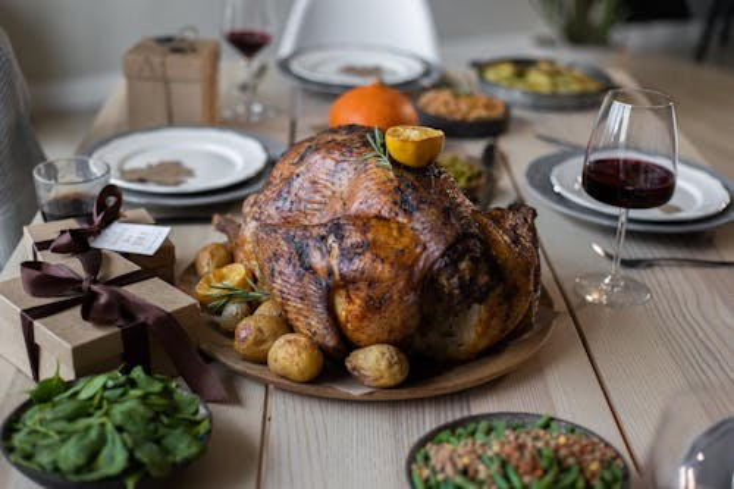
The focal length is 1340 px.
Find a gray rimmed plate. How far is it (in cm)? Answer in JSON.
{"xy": [204, 196], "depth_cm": 176.6}
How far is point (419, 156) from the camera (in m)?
1.383
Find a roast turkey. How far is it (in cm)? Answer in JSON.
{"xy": [386, 251], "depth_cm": 132.1}
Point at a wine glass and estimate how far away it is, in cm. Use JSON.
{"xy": [629, 176], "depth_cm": 148.7}
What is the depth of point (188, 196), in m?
1.756
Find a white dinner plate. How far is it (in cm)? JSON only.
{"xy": [191, 153], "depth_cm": 191.9}
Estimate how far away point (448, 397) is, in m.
1.349
